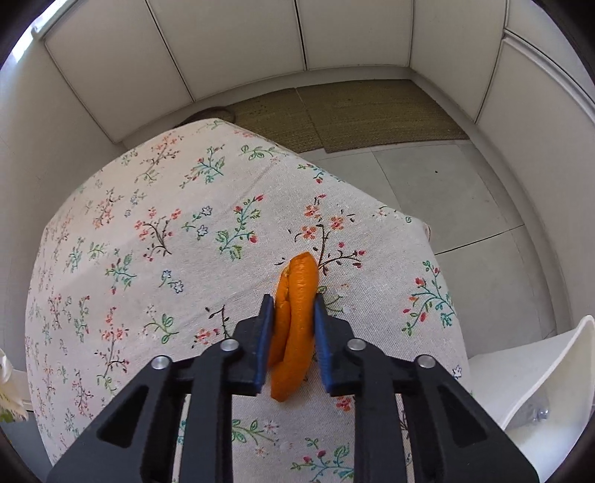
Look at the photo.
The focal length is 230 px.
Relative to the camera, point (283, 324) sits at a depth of 0.111 metres.
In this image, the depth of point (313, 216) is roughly 0.160 metres.
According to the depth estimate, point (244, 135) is 0.210 metres from the camera.
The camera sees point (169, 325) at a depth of 0.143 metres.
